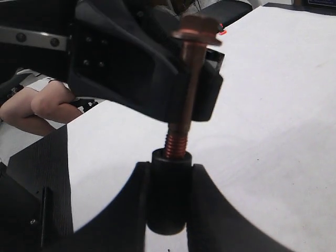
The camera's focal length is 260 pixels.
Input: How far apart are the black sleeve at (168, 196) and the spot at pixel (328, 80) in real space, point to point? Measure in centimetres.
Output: about 36.8cm
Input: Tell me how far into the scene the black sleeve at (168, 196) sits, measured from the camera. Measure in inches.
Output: about 4.2in
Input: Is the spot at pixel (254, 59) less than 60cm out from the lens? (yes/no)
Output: yes
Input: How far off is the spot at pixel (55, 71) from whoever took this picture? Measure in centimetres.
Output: about 14.3cm
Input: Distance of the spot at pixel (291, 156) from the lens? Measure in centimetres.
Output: about 31.2cm
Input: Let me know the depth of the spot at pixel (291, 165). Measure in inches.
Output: about 11.9in
